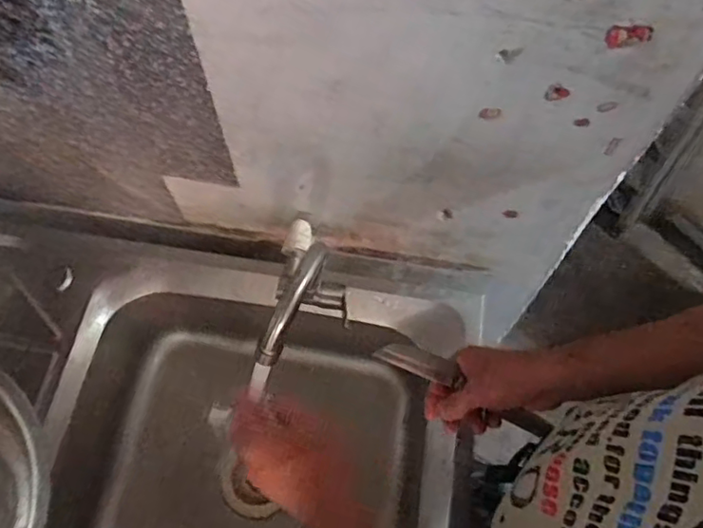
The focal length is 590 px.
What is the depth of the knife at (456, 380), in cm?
59.5
